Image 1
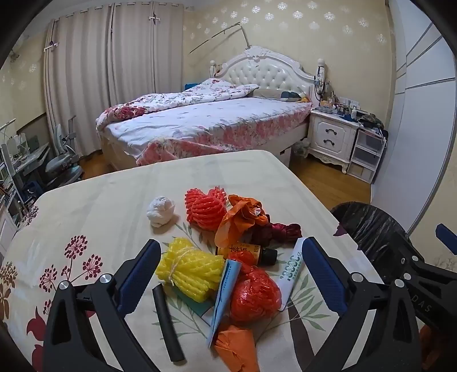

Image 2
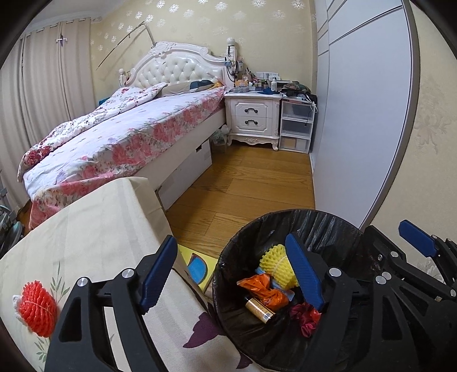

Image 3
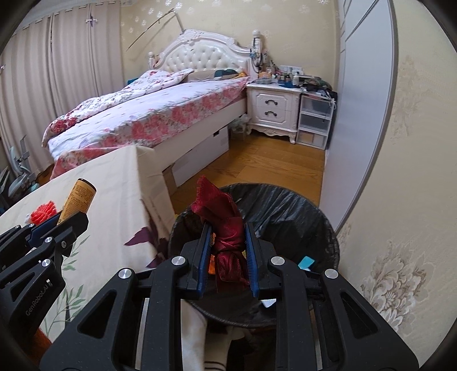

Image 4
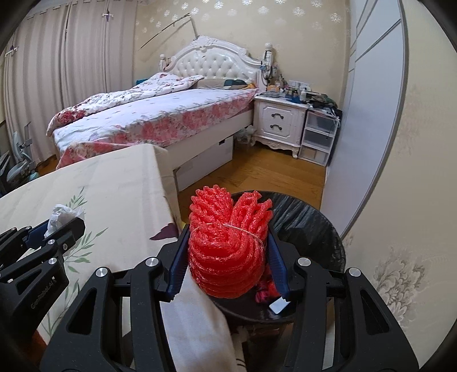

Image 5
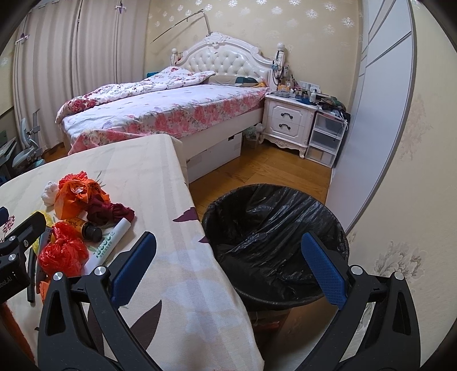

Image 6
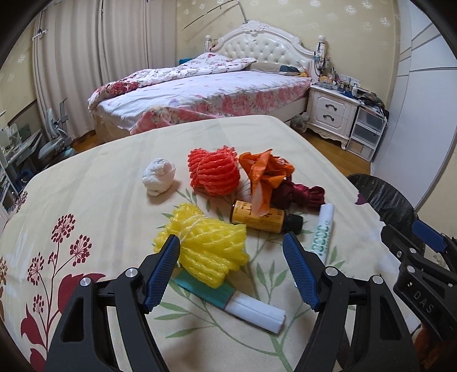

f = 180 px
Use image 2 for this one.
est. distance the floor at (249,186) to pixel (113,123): 1036 mm.
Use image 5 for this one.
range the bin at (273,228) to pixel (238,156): 1343 mm.
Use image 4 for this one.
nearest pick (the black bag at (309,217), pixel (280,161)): The black bag at (309,217).
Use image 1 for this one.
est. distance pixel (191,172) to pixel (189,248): 237 mm.
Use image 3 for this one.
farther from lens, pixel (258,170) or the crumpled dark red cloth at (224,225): Pixel (258,170).
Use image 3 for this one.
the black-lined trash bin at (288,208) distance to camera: 323 mm.
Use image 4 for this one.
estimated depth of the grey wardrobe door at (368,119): 451 mm.
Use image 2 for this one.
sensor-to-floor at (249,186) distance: 1285 mm.
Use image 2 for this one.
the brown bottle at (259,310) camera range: 226 mm.
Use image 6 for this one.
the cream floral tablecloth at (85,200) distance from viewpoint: 202 mm.
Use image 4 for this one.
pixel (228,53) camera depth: 1789 mm.
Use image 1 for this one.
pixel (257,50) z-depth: 1827 mm.
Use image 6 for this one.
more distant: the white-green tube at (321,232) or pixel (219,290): The white-green tube at (321,232).
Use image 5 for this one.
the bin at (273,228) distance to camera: 355 mm.
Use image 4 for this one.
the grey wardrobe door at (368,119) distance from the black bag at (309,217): 460 mm.
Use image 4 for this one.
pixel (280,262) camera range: 77 mm.
